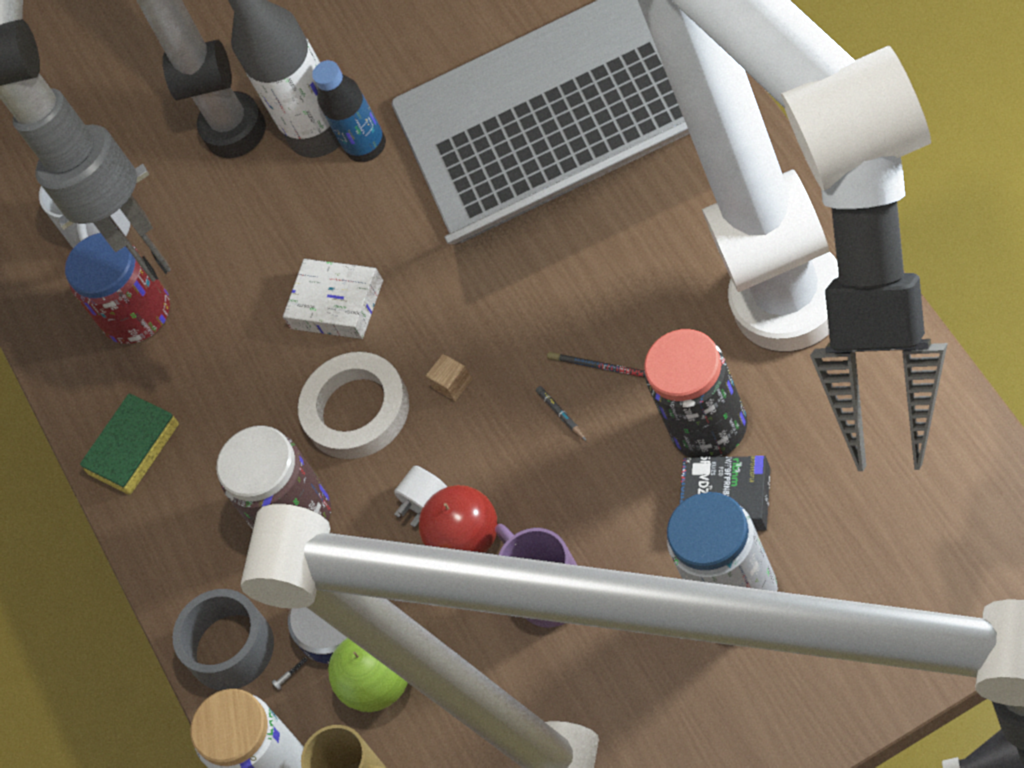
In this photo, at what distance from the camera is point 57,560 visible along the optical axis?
12.438 feet

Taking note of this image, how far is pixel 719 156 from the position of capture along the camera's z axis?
2648 mm

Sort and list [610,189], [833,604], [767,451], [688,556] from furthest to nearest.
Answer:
[610,189]
[767,451]
[688,556]
[833,604]

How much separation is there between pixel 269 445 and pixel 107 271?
31.7 cm

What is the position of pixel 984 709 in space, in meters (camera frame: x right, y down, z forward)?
(0.567, 0.390, 3.345)

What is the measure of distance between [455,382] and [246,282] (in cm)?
30.7

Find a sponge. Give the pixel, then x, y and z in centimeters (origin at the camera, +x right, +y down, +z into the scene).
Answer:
[129,443], at (-41.1, 6.4, 299.8)

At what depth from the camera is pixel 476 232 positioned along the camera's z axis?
297.1 cm

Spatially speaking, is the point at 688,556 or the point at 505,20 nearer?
the point at 688,556

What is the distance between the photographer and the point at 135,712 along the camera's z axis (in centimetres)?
364.7

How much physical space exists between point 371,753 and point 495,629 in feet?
0.644

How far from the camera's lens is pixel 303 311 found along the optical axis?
3017mm

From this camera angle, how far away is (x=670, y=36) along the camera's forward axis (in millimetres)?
2533

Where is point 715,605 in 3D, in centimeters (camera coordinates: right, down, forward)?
(15.4, 16.8, 211.4)

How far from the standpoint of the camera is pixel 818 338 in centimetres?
285.6

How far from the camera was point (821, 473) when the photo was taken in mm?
2792

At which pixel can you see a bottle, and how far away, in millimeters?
(348, 113), 3048 millimeters

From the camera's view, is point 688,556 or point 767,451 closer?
point 688,556

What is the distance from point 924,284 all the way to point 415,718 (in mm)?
1169
